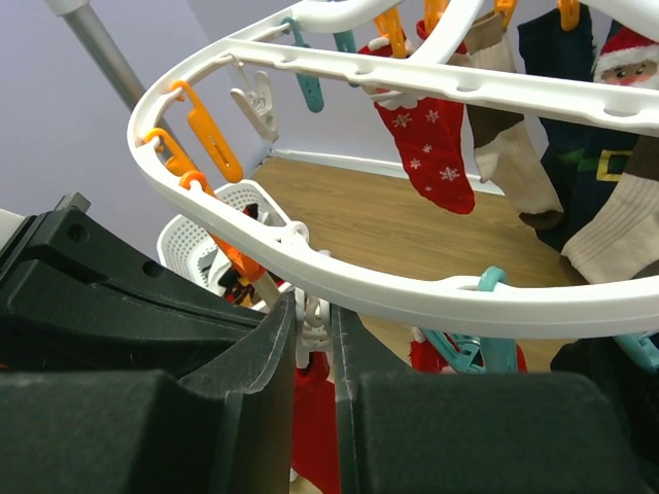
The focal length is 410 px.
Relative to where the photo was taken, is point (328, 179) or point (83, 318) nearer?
point (83, 318)

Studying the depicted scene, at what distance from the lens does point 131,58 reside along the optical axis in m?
0.76

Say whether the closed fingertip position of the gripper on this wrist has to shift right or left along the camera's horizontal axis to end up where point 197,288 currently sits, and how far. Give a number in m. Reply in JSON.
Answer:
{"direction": "left", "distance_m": 0.056}

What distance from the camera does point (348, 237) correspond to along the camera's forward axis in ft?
2.53

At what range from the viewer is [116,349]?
0.527 feet

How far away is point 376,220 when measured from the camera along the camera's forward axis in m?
0.78

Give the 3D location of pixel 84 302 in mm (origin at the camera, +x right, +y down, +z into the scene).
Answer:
(-94, 20, 153)

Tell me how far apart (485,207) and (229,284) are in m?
0.48

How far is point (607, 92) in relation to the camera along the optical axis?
152 millimetres

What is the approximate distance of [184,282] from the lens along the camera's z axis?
18.4 centimetres

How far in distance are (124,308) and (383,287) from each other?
11.2 centimetres

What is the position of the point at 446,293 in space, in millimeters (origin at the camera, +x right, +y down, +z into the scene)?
(28, 11, 100)

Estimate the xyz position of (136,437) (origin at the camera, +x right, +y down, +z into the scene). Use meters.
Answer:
(-0.015, 0.014, 0.030)

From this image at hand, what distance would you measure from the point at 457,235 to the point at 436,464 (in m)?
0.69

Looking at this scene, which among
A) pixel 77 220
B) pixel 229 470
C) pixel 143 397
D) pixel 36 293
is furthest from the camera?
pixel 77 220

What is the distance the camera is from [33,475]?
0.03 m

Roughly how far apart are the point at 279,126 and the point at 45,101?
0.48 metres

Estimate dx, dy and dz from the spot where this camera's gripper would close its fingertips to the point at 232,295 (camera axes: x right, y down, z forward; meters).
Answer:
(-0.172, 0.063, 0.570)

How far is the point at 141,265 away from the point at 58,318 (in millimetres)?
40

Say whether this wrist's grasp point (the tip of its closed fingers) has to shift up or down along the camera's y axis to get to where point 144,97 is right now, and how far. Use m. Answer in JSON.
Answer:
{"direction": "up", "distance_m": 0.107}

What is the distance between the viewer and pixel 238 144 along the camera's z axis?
1025 millimetres

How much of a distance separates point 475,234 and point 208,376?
66.0cm

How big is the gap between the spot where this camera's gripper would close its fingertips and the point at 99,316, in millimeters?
84

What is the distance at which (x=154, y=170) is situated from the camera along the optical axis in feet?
0.57

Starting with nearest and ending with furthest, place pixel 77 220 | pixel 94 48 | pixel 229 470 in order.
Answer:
1. pixel 229 470
2. pixel 77 220
3. pixel 94 48

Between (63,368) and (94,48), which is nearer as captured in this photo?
(63,368)
